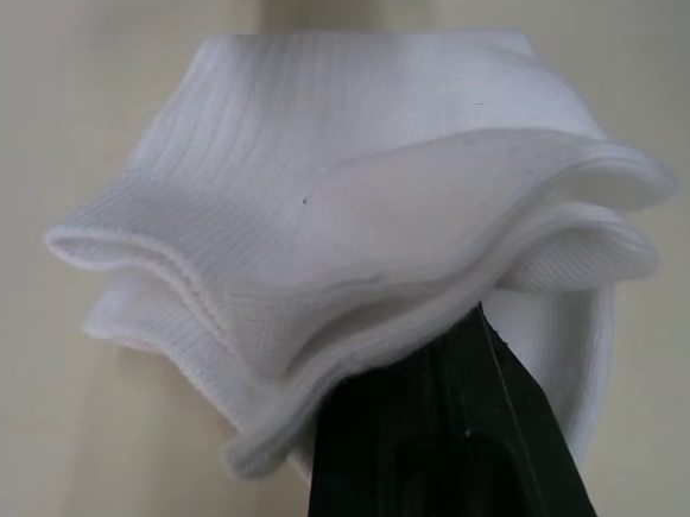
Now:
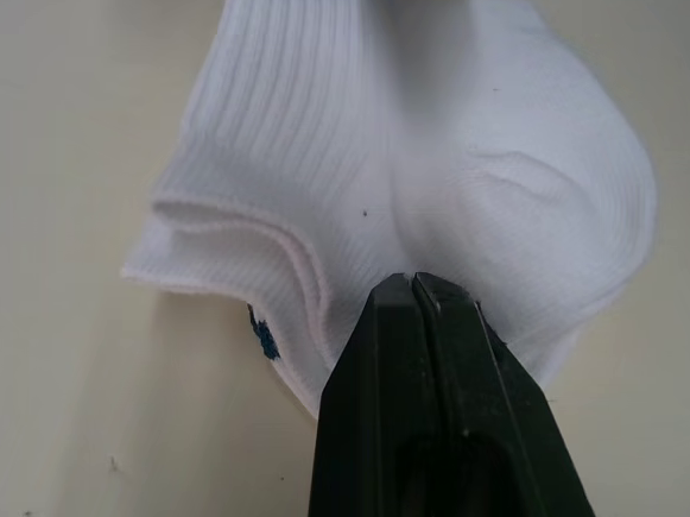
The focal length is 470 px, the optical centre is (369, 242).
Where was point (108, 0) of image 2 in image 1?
[88, 58]
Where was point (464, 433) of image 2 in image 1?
on the gripper
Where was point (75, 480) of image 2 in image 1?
out of view
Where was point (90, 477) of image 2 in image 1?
out of view
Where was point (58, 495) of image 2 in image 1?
out of view
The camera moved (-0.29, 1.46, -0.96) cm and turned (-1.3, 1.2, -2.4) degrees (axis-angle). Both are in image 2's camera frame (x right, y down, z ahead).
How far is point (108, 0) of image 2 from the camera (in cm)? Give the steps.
In image 1: (88, 58)
Lens distortion: small
Without the rotation = (88, 58) rotated by (1.3, -1.2, 2.4) degrees = (80, 31)
Disparity in y = 31 - 0 = 31 px
Pixels from centre = 31 - 242 = -211 px
Depth = (focal length * move down - pixels from centre * move ahead) / disparity = (470 * 1.46 - (-211) * (-0.96)) / 31 = (686.2 - 202.56) / 31 = 483.64 / 31 = 15.6 cm
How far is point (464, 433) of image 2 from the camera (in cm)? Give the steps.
In image 1: it moves with the camera, so can't triangulate
Depth: about 5.6 cm
